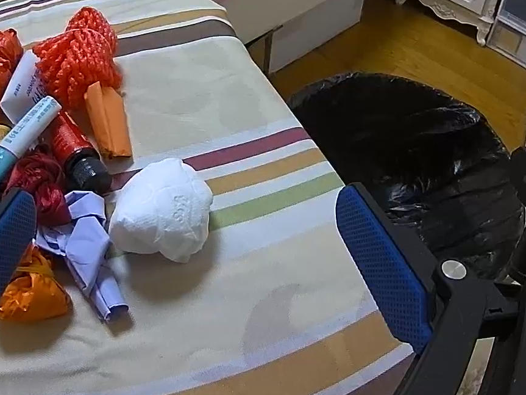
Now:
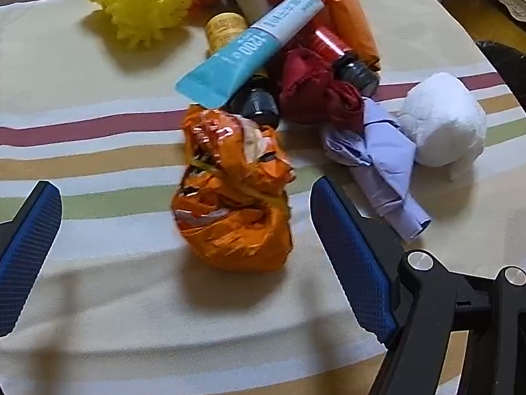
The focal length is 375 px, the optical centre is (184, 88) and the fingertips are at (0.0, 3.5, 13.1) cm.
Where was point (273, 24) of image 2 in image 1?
[10, 140]
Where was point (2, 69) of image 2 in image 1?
out of view
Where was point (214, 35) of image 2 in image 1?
out of view
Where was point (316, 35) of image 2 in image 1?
[59, 135]
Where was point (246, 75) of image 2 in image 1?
out of view
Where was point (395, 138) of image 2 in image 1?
[91, 231]
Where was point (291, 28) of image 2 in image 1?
[26, 139]
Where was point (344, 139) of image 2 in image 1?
[48, 234]
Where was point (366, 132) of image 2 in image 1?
[75, 226]
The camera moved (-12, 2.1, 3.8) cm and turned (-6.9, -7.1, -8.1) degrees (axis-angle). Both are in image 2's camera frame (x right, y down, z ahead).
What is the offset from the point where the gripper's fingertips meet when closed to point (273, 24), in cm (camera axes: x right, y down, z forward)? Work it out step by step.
In image 1: (10, 140)
Lens distortion: too large to triangulate
Depth by eye ≈ 17.2 cm
Right of the camera = (x - centre x) × depth / focal length = (273 - 184) × 17.2 / 375 = 4.1 cm
Down from the camera = (y - centre y) × depth / focal length = (24 - 88) × 17.2 / 375 = -2.9 cm
Offset = (right, down, depth) - fingertips = (4.1, -2.9, 17.2) - (0.0, 3.5, 13.1) = (4.1, -6.4, 4.1) cm
Between the fingers? no
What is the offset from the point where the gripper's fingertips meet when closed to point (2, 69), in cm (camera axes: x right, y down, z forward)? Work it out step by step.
In image 1: out of view, so can't triangulate
Depth by eye ≈ 20.6 cm
Right of the camera ≈ -11.0 cm
Down from the camera ≈ -1.1 cm
Offset = (right, down, depth) - fingertips = (-11.0, -1.1, 20.6) - (0.0, 3.5, 13.1) = (-11.0, -4.6, 7.5) cm
Between the fingers? no
